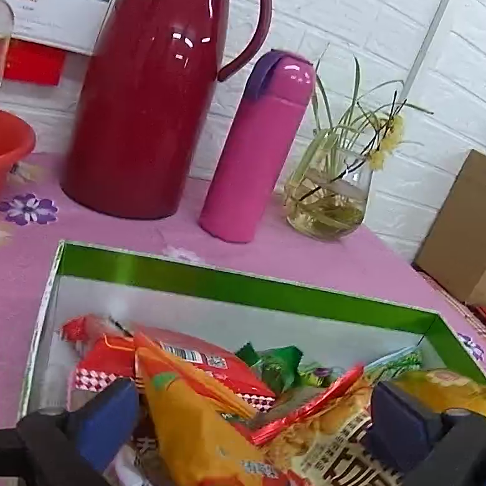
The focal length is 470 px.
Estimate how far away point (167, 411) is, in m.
0.149
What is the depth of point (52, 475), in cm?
6.9
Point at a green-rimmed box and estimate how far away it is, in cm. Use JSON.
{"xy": [245, 282], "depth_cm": 28.7}
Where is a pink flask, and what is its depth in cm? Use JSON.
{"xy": [257, 144], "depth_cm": 43.1}
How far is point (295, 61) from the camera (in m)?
0.396
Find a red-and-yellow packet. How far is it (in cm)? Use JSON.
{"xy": [345, 465], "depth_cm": 17.4}
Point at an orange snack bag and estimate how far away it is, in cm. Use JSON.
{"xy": [210, 450], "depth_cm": 13.0}
